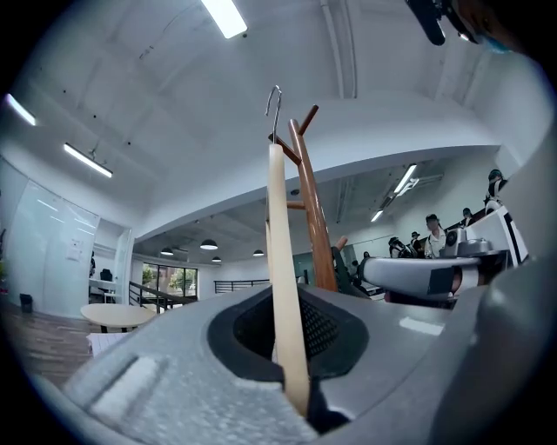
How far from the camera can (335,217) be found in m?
5.208

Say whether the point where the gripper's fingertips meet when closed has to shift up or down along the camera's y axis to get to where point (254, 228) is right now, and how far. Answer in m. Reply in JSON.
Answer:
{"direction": "down", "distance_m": 0.320}

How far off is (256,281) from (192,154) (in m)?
5.963

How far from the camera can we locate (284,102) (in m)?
1.582

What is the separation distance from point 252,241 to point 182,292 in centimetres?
456.7

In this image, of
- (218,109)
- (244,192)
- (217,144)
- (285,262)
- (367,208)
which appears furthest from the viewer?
(367,208)

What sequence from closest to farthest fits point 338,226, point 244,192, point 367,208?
point 244,192 < point 367,208 < point 338,226

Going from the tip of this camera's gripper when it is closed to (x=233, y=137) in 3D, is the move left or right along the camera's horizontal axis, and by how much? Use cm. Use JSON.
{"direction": "left", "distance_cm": 78.6}

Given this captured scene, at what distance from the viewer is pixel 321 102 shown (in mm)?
1528

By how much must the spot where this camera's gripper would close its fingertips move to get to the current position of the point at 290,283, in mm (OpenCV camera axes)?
(-1, -13, -34)

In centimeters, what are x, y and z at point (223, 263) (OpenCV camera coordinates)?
(-312.8, 247.3, 673.6)

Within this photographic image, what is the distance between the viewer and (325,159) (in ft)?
3.935

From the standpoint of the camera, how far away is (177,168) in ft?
7.755

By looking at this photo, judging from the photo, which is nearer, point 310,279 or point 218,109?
point 218,109

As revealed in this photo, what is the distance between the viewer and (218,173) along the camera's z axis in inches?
68.60

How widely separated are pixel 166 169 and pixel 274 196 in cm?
381.3

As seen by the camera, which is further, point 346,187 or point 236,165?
point 346,187

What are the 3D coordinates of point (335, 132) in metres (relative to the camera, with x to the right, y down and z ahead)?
(0.643, -1.004, 1.279)

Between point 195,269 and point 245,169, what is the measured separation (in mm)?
7028

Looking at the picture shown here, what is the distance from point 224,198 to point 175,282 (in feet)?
21.925

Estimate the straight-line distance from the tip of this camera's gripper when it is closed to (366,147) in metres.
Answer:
1.523

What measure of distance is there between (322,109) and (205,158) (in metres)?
2.051

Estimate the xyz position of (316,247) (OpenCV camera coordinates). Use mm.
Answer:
(59, 45, 203)

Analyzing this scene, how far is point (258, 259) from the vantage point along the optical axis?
6414 mm

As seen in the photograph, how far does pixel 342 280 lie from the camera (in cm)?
18.4

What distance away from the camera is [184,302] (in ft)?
4.226

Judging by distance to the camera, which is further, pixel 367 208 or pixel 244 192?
pixel 367 208
